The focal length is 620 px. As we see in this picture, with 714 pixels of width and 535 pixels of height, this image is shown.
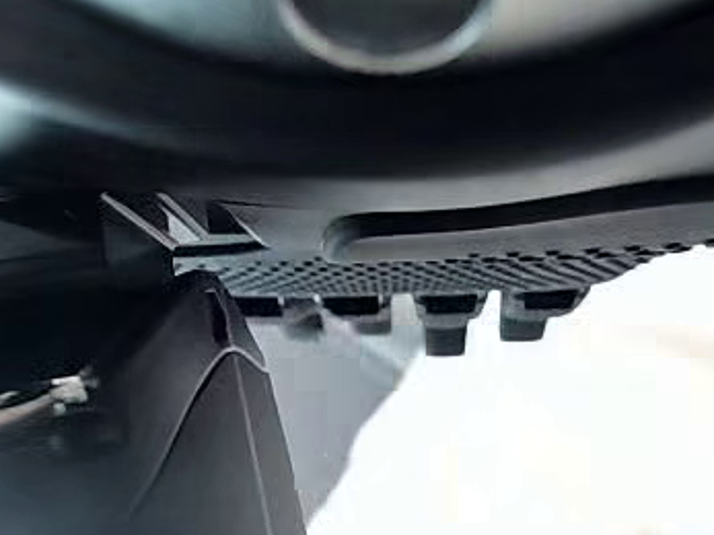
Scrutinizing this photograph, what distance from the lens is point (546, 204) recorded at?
0.070m

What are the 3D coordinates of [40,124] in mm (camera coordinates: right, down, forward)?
(-29, -13, 58)

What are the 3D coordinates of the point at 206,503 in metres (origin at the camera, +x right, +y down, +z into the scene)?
(-0.016, 0.024, 0.062)

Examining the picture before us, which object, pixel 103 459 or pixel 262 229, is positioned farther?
pixel 262 229

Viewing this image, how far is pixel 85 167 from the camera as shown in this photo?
62 mm

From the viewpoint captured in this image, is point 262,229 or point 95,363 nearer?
point 95,363

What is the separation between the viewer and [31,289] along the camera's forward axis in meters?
0.063

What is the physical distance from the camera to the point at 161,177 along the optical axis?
0.064 metres

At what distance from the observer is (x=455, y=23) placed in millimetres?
55

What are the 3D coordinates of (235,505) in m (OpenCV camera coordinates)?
(-0.014, 0.027, 0.066)

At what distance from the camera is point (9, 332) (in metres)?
0.059

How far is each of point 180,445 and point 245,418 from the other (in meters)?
0.014

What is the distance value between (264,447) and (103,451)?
0.097ft

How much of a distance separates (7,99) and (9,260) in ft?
0.053

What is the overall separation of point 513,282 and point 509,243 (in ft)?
0.061

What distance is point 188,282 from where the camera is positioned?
0.074 metres

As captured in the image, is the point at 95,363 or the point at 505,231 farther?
the point at 505,231

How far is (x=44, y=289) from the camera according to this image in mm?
63

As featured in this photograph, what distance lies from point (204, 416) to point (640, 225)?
0.053 metres

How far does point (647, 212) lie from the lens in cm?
6.9
